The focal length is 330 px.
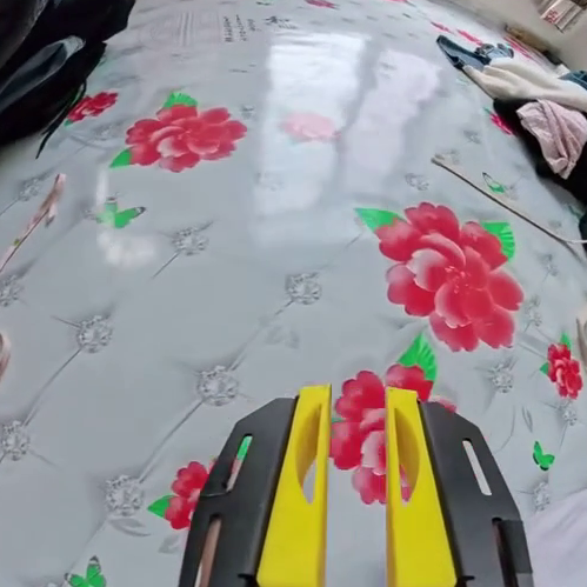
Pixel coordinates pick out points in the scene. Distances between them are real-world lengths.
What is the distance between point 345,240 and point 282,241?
9.1 centimetres

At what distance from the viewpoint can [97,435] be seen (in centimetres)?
33.1

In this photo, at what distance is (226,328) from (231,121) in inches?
16.69

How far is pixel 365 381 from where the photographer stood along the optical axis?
0.390 m

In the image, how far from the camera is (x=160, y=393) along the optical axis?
36.2cm

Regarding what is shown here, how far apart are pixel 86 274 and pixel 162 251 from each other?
113 millimetres

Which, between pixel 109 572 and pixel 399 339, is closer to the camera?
pixel 109 572

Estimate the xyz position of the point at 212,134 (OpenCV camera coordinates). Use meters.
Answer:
(-0.154, -0.292, 0.588)

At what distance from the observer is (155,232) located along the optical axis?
472 millimetres

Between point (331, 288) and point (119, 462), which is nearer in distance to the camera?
point (119, 462)

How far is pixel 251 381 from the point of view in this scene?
1.243ft

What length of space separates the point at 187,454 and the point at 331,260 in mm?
312

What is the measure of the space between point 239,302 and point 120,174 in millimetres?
328

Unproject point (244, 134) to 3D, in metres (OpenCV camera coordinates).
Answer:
(-0.098, -0.291, 0.594)

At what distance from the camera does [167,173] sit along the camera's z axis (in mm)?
531

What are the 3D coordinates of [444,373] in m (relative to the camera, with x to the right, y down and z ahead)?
(0.202, 0.102, 0.406)

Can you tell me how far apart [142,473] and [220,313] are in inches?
8.21

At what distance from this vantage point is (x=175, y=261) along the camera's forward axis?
0.450 m

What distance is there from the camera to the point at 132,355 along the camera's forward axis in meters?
0.382

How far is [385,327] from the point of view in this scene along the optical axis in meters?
0.431

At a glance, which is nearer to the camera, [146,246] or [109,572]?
[109,572]
